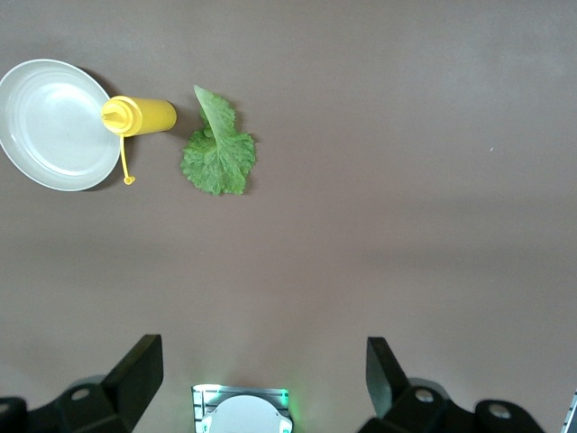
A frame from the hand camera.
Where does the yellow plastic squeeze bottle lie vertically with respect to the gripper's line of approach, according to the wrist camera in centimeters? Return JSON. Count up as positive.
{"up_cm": 15}
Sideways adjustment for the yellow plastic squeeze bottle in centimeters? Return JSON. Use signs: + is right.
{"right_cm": -18}
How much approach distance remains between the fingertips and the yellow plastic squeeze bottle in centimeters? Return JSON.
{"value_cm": 26}
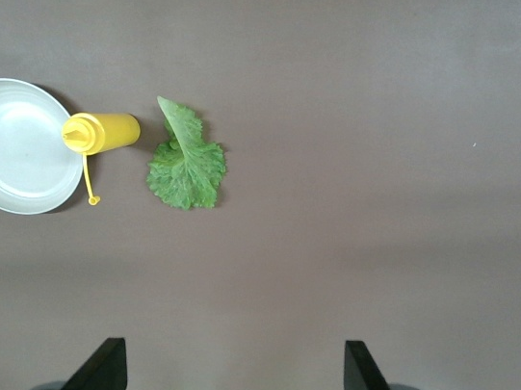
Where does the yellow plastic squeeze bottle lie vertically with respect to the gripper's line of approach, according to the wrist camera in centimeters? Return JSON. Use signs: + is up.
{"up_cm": 12}
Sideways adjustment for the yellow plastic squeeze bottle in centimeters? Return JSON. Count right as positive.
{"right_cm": -18}
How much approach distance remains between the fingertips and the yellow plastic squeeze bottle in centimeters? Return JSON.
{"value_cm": 26}
